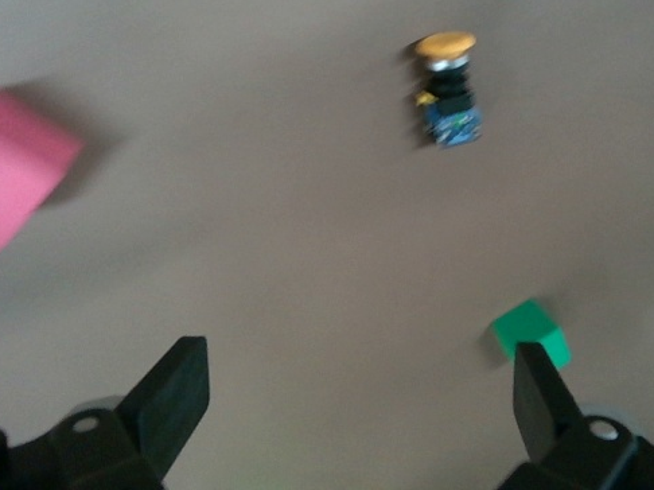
Question: After swapping the pink cube located at <15, 154> with the green cube located at <526, 322>, is the green cube located at <526, 322> on the left or right side of the pink cube located at <15, 154>, as seen by the camera?
Answer: Left.

Question: If x runs from the photo's left edge rightward, is the green cube located at <526, 322>'s x minus the pink cube located at <15, 154>'s x negative?
Answer: No.

Question: Turn the image a quarter turn counterclockwise. Which of the pink cube located at <15, 154> or the green cube located at <526, 322> would then be further left?
Answer: The pink cube.

